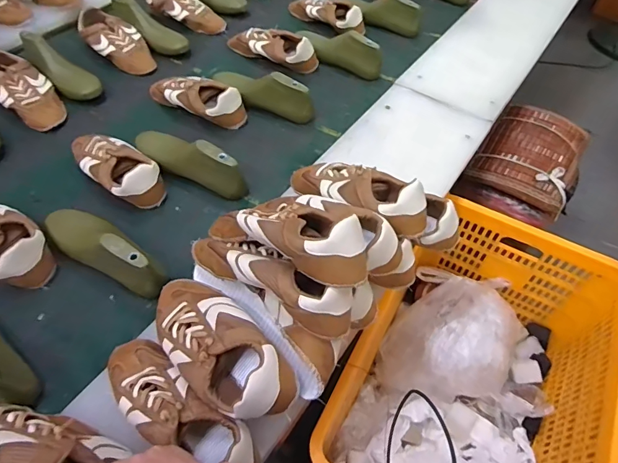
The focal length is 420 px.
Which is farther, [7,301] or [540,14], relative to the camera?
[540,14]

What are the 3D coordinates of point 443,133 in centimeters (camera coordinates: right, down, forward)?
(28.5, -20.8, 87.4)

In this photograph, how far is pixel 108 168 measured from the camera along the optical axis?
0.79 metres

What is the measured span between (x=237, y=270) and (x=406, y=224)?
246 millimetres

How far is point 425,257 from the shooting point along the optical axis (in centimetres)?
105.5

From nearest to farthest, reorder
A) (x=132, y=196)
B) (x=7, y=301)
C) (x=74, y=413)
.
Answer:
1. (x=74, y=413)
2. (x=7, y=301)
3. (x=132, y=196)

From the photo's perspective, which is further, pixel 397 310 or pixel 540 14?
pixel 540 14

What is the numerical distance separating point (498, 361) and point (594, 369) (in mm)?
168

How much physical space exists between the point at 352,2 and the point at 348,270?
38.07 inches

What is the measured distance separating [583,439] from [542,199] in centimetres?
52.1

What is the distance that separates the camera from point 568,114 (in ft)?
6.29

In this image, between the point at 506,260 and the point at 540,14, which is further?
the point at 540,14

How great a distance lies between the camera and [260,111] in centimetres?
96.5

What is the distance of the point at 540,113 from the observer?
1.16 metres

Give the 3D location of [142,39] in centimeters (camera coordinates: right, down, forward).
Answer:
(-41.1, -47.8, 107.5)

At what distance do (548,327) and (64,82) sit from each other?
50.65 inches

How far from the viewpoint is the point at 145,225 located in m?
0.81

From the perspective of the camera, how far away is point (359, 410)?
0.92 meters

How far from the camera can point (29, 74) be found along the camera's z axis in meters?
0.96

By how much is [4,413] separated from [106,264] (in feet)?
0.82

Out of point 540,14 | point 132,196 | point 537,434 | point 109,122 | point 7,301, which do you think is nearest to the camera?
point 7,301

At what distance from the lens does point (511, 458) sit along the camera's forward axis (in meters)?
0.84

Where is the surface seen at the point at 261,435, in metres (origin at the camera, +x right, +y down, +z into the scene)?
(-0.057, 0.247, 0.514)
